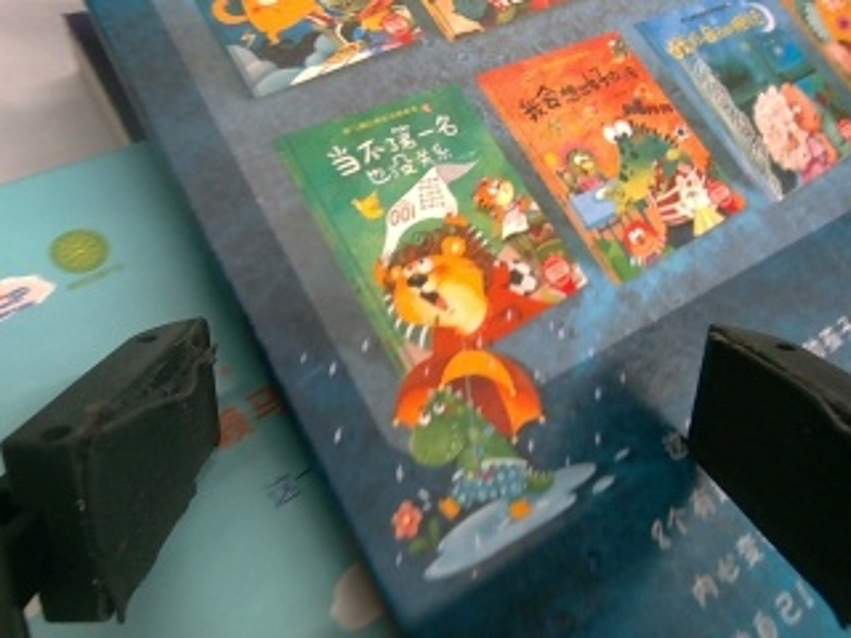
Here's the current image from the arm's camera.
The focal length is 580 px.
1. To centre the picture book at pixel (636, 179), which direction would be productive to pan, right or left?
Right.
2. Should the camera swing left or right to carry the picture book away from the centre of the view?
Left.
